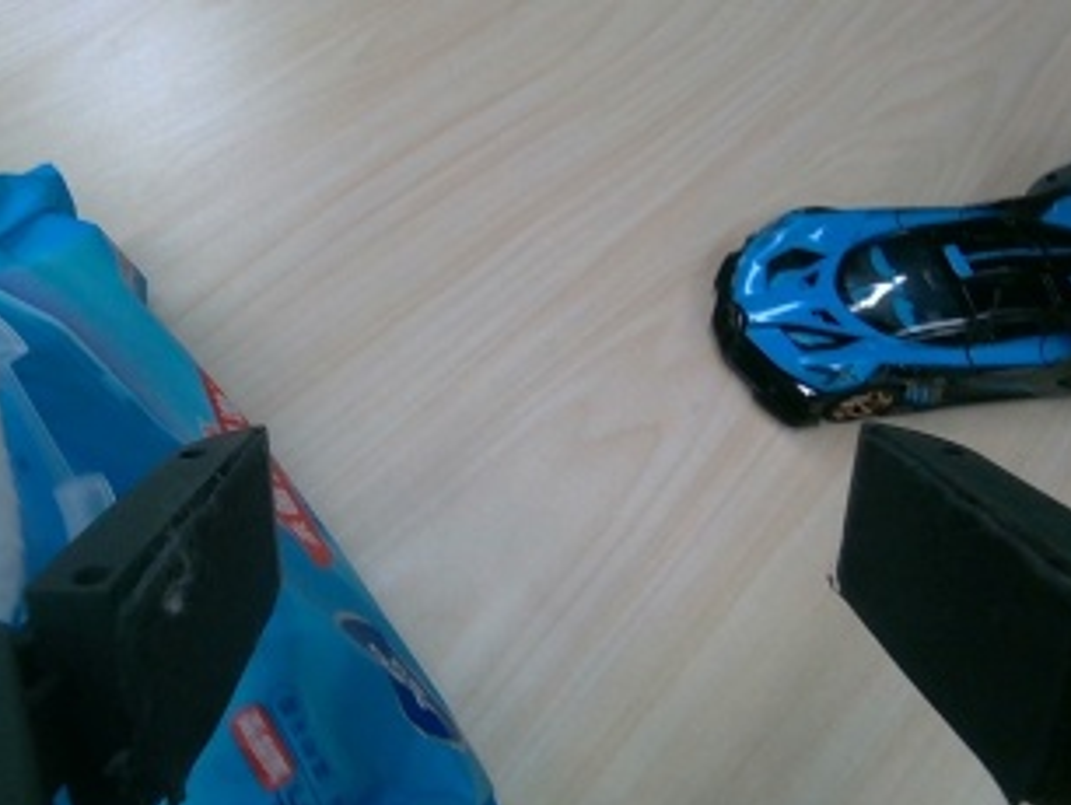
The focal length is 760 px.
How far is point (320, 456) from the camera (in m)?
0.217
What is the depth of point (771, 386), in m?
0.229
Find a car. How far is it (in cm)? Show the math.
Location: (897, 306)
Endpoints: (963, 209), (975, 401)
Apparent size = √((975 − 963)² + (401 − 209)²) = 192 px
Physical size ≈ 6.1 cm
Distance from the camera = focal length × physical size ÷ apparent size = 760 × 6.1 ÷ 192 = 24.1 cm
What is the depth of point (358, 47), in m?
0.300
